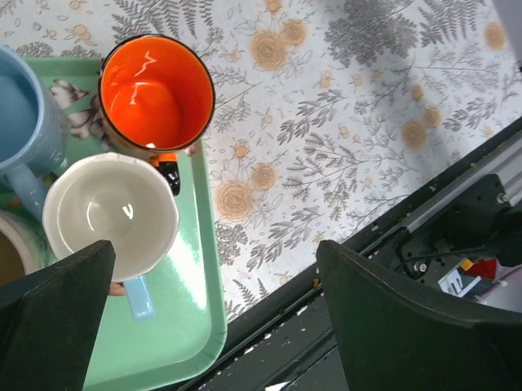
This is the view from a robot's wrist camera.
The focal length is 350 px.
[request] Does the left side of the frame lie nearer to the orange mug at pixel <155, 81> than the right side does?
[reply] yes
[request] Is a leftward sweep from the image centre the one that risks meeting the green tray at pixel <155, 352>?
[reply] yes
[request] Is the right half of the image free of the part of the green tray at pixel <155, 352>?
[reply] yes
